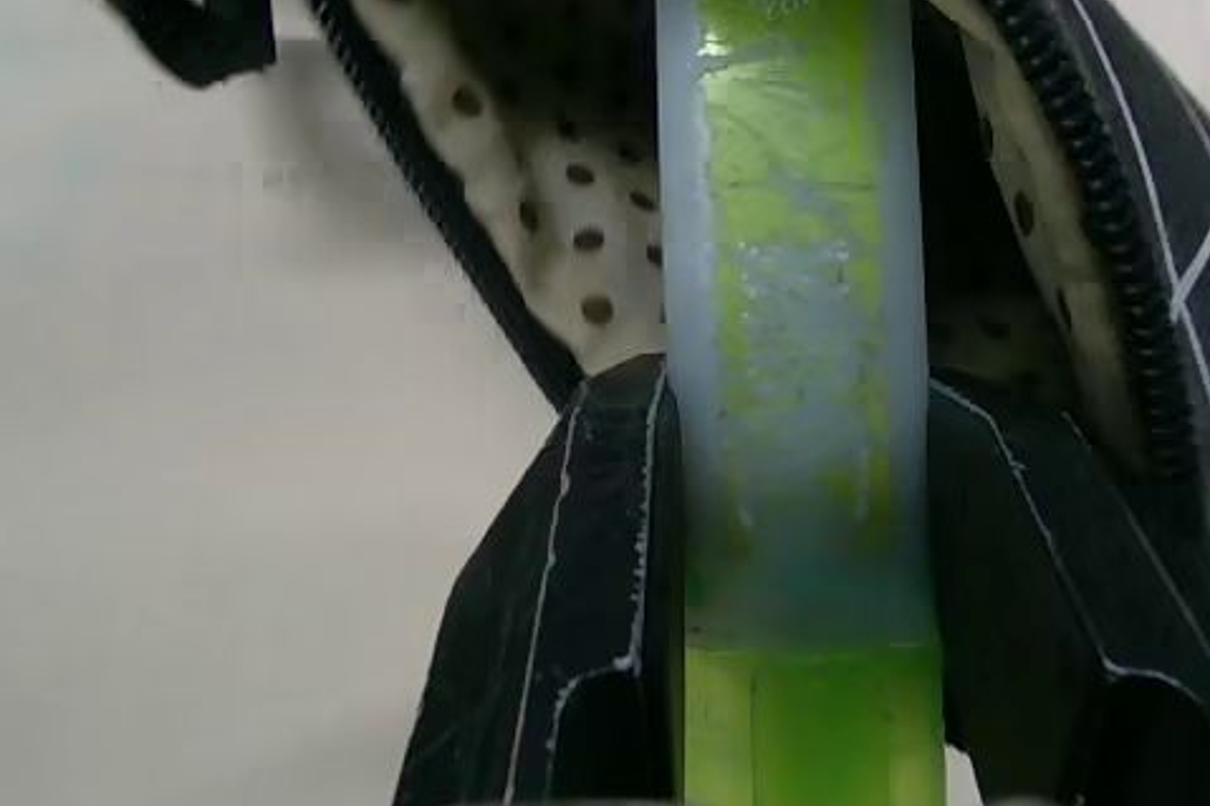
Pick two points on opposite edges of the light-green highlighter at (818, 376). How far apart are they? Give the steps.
Real span ~ 2.2 cm
Edges: (670, 382), (925, 373)
Span in the image = sqrt((925 - 670)**2 + (382 - 373)**2) = 255 px
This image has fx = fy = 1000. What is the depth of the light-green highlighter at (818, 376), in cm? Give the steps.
Distance from the camera = focal length * real span / span in the image = 1000 * 2.2 / 255 = 8.6 cm
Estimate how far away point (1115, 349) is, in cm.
7.5
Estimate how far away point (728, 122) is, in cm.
8.8
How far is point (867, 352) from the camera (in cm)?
8.7
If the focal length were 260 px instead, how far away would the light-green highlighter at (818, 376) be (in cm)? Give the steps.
Distance from the camera = focal length * real span / span in the image = 260 * 2.2 / 255 = 2.2 cm
